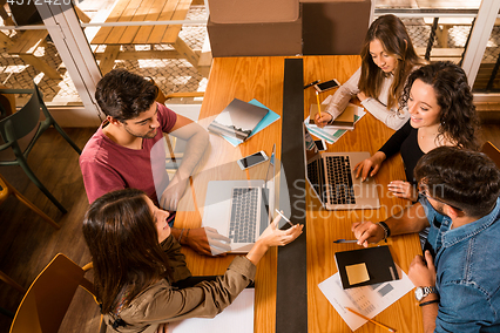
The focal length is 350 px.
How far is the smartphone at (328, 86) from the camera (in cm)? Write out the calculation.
Edges: (315, 89), (339, 82)
Physical size across the view ~ 15.2 cm
Apparent size = sqrt((339 - 315)**2 + (89 - 82)**2) = 25 px
Depth = focal length * physical size / apparent size = 350 * 15.2 / 25 = 212.8 cm
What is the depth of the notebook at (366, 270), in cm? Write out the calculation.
Edges: (338, 271), (394, 261)
Physical size across the view ~ 22.2 cm
Apparent size = sqrt((394 - 338)**2 + (271 - 261)**2) = 57 px
Depth = focal length * physical size / apparent size = 350 * 22.2 / 57 = 136.3 cm
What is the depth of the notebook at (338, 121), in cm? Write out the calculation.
Edges: (309, 116), (354, 117)
Physical size across the view ~ 24.9 cm
Apparent size = sqrt((354 - 309)**2 + (117 - 116)**2) = 45 px
Depth = focal length * physical size / apparent size = 350 * 24.9 / 45 = 193.7 cm
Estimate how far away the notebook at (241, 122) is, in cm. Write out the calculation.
Edges: (208, 129), (267, 110)
Physical size across the view ~ 34.4 cm
Apparent size = sqrt((267 - 208)**2 + (129 - 110)**2) = 62 px
Depth = focal length * physical size / apparent size = 350 * 34.4 / 62 = 194.2 cm
